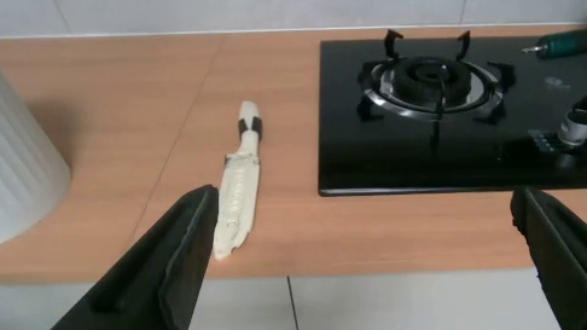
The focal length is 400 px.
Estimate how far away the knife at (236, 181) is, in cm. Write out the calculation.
Physical size: about 3.7 cm
Opposite edges: (222, 179), (258, 184)
Apparent size = sqrt((258 - 222)^2 + (184 - 179)^2) = 36 px
Depth = focal length * physical size / apparent size = 400 * 3.7 / 36 = 41.1 cm
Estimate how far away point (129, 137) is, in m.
0.490
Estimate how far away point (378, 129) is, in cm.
49.0
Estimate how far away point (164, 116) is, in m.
0.522
